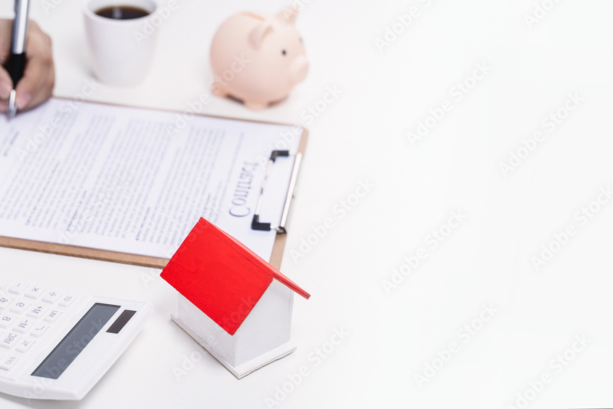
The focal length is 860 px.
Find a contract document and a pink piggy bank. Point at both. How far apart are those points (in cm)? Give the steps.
Contract document: pixel (113, 173), depth ≈ 66.4 cm
Pink piggy bank: pixel (257, 57), depth ≈ 68.9 cm
Difference across the image ≈ 14.5 cm
Depth difference = 68.9 − 66.4 = 2.5 cm
Straight-line distance = √(difference across the image² + depth difference²) = √(14.5² + 2.5²) = 14.7 cm
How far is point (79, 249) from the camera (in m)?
0.60
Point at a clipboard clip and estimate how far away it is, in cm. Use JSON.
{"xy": [287, 198], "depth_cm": 63.6}
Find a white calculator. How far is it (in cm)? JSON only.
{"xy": [26, 337], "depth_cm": 52.9}
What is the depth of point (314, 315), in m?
0.56
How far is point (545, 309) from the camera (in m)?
0.58
